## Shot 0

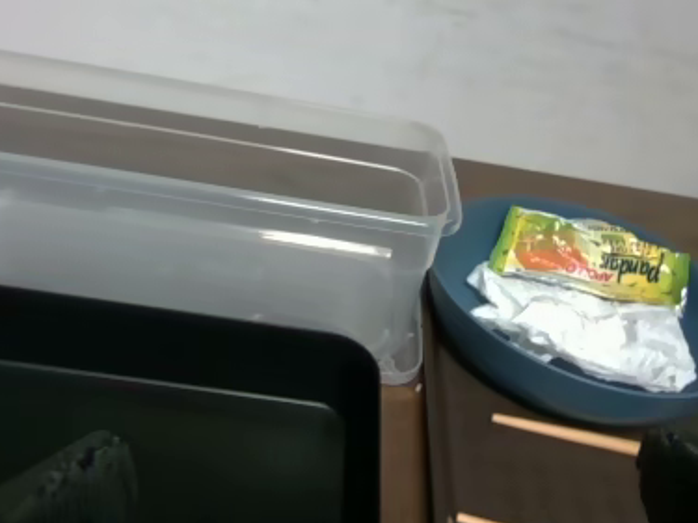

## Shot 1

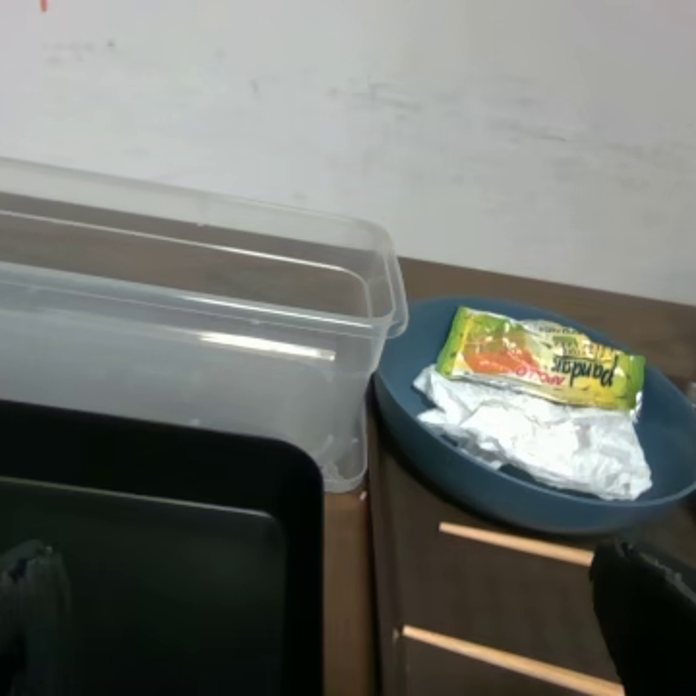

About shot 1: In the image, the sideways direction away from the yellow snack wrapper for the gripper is left.
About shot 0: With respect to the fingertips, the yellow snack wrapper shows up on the right side of the frame.
